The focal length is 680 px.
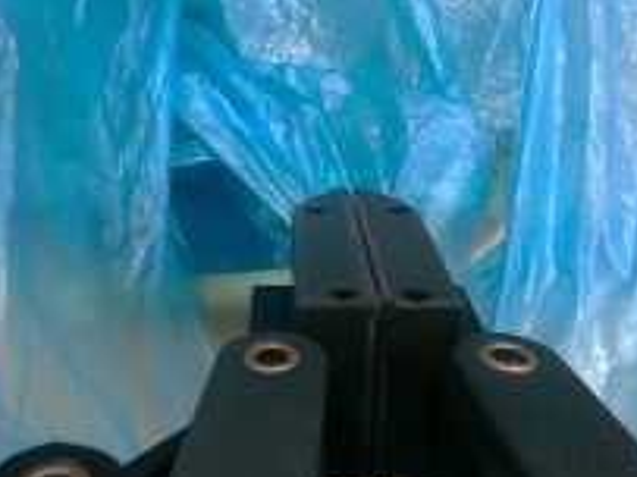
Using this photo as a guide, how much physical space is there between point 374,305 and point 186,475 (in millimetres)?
31

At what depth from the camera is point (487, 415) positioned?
6.3 cm

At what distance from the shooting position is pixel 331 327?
77 mm

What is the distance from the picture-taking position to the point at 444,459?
77mm

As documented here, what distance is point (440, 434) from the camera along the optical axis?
0.256 feet

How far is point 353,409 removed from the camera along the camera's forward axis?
0.259ft

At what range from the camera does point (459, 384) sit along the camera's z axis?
69 mm

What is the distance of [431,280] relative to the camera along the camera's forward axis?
3.29 inches

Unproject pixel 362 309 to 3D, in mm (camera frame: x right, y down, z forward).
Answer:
(5, 8, 77)

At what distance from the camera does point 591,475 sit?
0.056m

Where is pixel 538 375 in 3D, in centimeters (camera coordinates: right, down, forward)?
(2.2, 1.4, 7.0)

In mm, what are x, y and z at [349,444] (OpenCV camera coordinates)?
(3, 24, 79)

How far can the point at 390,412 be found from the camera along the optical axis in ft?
0.259
